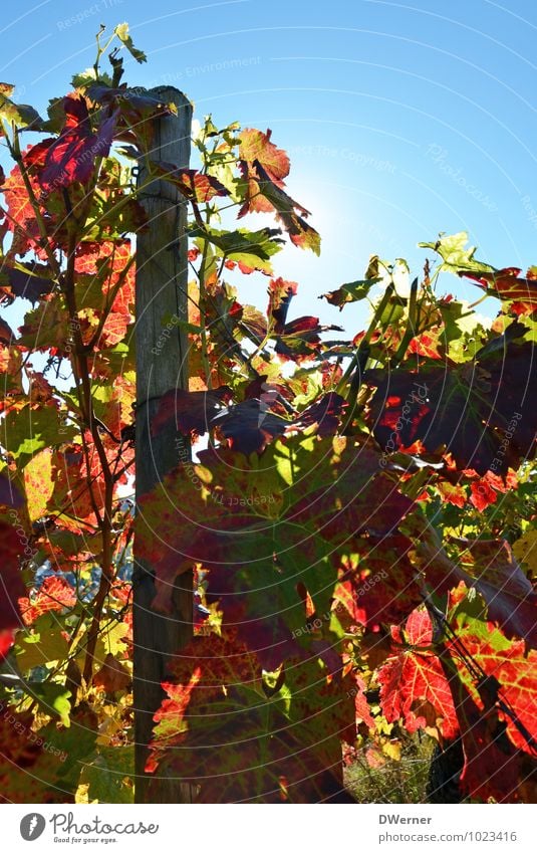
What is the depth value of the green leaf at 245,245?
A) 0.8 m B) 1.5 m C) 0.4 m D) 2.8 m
B) 1.5 m
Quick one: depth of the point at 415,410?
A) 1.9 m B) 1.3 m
B) 1.3 m
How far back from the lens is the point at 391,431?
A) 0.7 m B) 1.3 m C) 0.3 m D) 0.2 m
B) 1.3 m
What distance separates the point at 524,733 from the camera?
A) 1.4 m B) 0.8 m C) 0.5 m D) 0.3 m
A) 1.4 m
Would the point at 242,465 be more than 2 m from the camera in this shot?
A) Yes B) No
B) No
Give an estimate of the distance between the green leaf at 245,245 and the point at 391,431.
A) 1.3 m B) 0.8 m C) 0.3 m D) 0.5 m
C) 0.3 m
